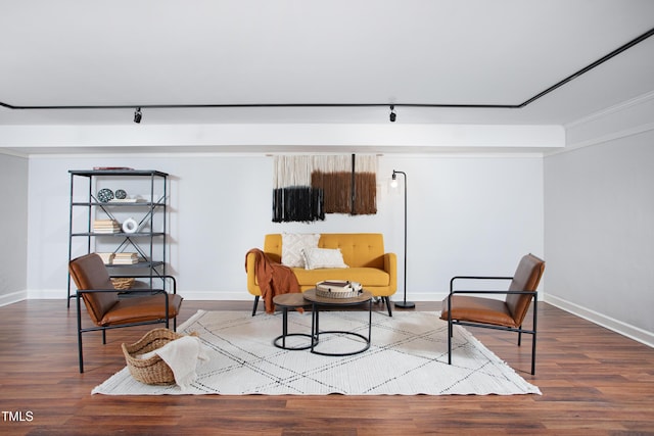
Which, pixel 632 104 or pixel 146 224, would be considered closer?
pixel 632 104

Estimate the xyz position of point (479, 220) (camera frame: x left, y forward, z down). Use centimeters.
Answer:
(-213, 539, 3)

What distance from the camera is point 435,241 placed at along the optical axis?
213 inches

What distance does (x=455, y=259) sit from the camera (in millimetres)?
5402

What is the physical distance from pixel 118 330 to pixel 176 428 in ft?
6.99

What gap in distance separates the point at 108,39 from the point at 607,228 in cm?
486

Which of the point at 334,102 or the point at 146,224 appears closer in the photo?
the point at 334,102

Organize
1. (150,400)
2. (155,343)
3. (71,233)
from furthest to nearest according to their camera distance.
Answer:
(71,233) → (155,343) → (150,400)

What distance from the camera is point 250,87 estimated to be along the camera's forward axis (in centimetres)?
343

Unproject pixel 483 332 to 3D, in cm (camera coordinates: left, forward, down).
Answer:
(-155, 382, 113)

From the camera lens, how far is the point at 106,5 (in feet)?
6.97

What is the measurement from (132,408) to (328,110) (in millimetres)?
3164

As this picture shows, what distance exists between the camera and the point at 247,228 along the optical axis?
542cm

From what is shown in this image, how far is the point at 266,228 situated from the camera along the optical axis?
17.8ft

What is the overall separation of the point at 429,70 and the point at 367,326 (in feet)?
8.24

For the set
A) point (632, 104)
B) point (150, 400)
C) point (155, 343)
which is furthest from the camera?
point (632, 104)

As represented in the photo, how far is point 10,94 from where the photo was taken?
11.9ft

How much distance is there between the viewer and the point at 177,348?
260 cm

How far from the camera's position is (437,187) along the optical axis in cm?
539

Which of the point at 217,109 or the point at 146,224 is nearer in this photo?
the point at 217,109

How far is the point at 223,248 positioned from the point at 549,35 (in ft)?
14.5

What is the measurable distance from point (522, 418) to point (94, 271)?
3192 mm

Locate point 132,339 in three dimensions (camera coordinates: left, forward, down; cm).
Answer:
(178, 353, 111)
